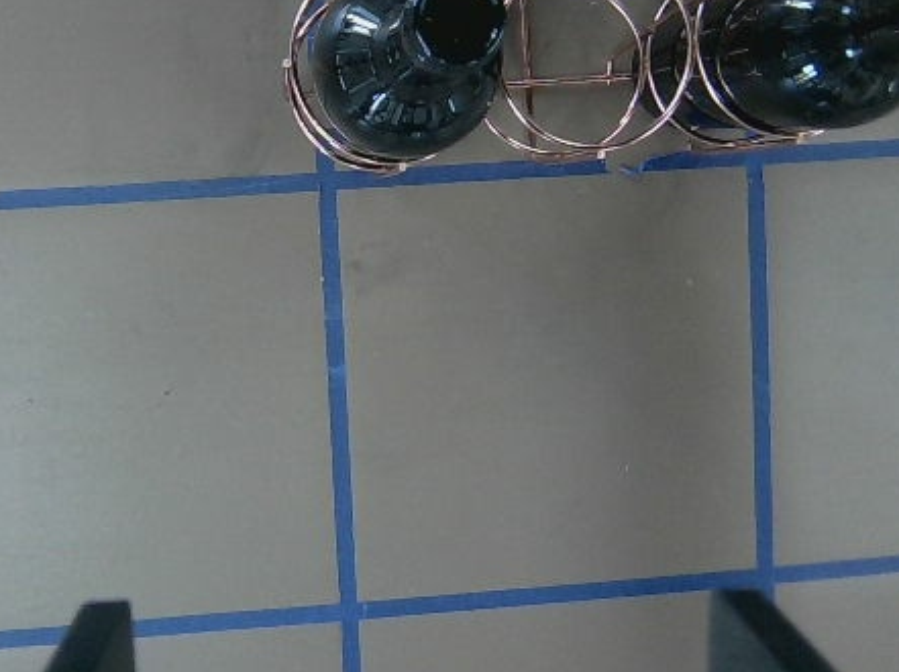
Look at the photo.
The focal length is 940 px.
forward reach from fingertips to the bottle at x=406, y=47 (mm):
115
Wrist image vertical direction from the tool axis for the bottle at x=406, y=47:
up
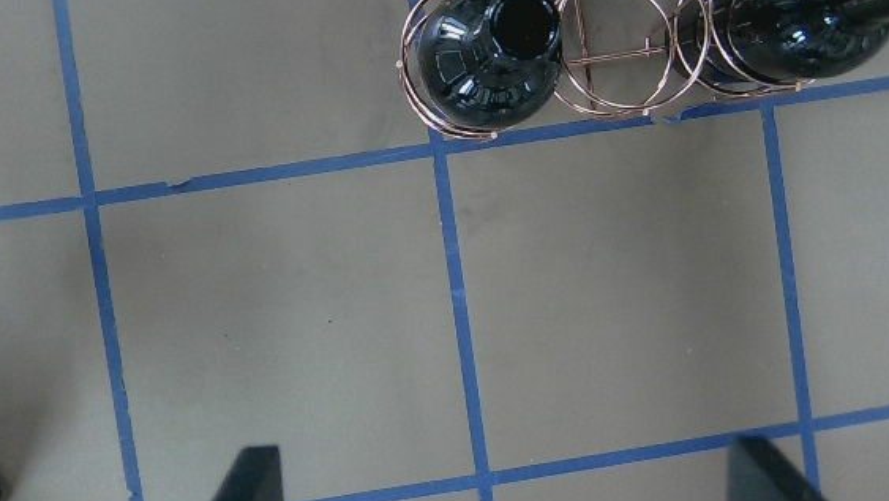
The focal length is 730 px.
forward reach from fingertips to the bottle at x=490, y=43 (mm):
115
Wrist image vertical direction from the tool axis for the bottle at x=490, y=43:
up
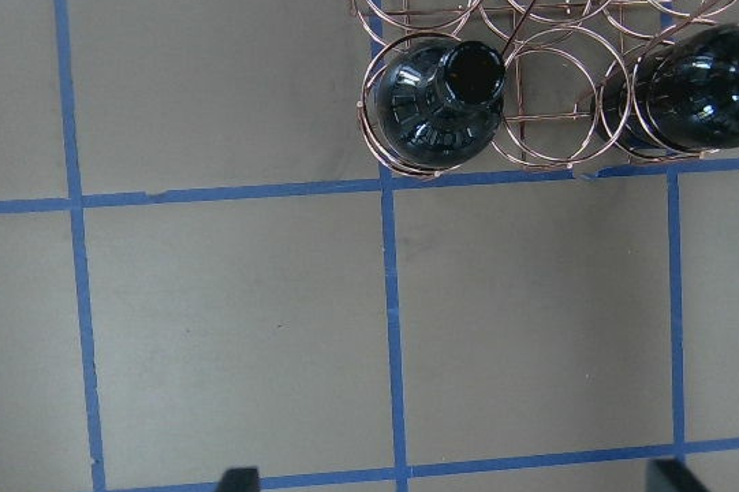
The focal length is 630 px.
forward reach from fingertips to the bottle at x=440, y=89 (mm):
112
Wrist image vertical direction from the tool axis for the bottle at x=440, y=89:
up
